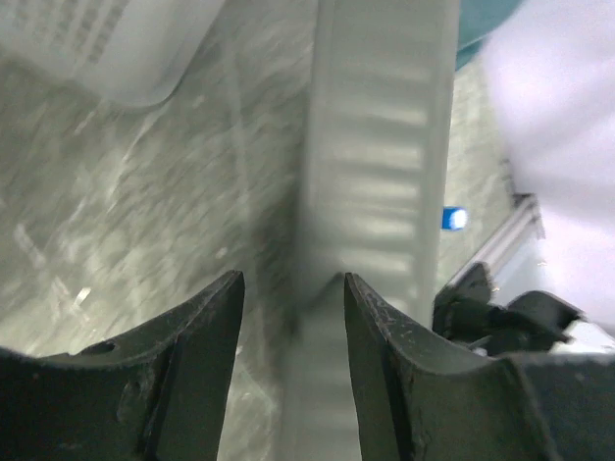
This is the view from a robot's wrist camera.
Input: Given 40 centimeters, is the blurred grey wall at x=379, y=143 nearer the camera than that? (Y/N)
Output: Y
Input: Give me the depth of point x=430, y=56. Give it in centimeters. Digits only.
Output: 18.2
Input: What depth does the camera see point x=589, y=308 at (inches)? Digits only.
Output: 28.4
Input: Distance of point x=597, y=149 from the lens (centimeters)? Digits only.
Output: 56.8
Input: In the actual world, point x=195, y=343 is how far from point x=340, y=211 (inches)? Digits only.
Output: 4.2
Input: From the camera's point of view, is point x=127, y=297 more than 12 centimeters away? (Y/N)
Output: Y
